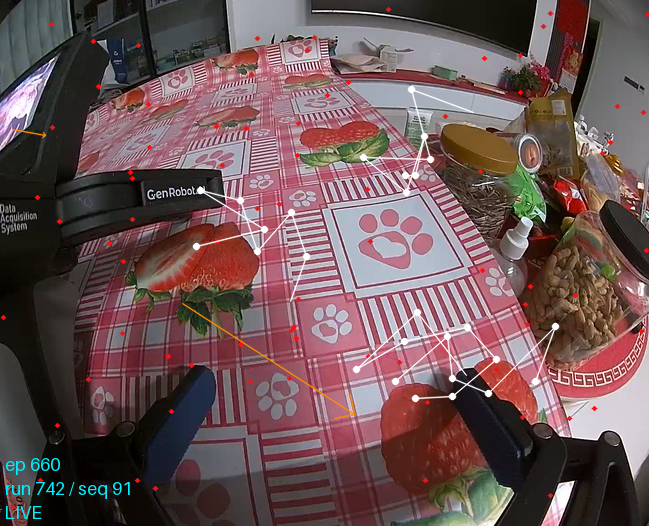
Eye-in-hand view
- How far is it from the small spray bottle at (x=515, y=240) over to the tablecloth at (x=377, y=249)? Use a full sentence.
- The distance separating the small spray bottle at (x=515, y=240) and the tablecloth at (x=377, y=249) is roughly 0.203 meters.
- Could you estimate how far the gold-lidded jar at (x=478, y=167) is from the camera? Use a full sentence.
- The gold-lidded jar at (x=478, y=167) lies at roughly 0.277 meters from the camera.
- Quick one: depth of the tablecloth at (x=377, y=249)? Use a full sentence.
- The estimated depth of the tablecloth at (x=377, y=249) from the camera is 0.156 meters.
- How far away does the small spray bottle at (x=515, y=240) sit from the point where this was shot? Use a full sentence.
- The z-distance from the camera to the small spray bottle at (x=515, y=240) is 0.256 meters.
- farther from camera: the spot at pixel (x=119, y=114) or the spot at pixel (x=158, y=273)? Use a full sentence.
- Given the spot at pixel (x=119, y=114) and the spot at pixel (x=158, y=273), the farther one from the lens is the spot at pixel (x=119, y=114).
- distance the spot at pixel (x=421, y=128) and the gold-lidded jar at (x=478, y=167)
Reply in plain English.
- Straight-line distance, the spot at pixel (x=421, y=128) to the gold-lidded jar at (x=478, y=167): 0.220 meters.
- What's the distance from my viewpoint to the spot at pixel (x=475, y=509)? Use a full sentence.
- The estimated depth of the spot at pixel (x=475, y=509) from the camera is 0.067 meters.
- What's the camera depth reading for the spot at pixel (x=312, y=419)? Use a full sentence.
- The z-distance from the camera to the spot at pixel (x=312, y=419) is 0.099 meters.
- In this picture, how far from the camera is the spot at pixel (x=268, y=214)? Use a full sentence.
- The spot at pixel (x=268, y=214) is at a depth of 0.180 meters.
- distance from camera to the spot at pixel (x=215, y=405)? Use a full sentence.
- The spot at pixel (x=215, y=405) lies at roughly 0.102 meters from the camera.
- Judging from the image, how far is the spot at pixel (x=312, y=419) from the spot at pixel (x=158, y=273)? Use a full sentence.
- The vector from the spot at pixel (x=312, y=419) to the spot at pixel (x=158, y=273) has a length of 0.121 meters.
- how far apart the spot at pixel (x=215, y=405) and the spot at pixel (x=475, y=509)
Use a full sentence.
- Measured point to point, the spot at pixel (x=215, y=405) and the spot at pixel (x=475, y=509) are 0.117 meters apart.
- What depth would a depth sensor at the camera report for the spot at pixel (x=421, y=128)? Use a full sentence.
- The picture puts the spot at pixel (x=421, y=128) at a depth of 0.452 meters.
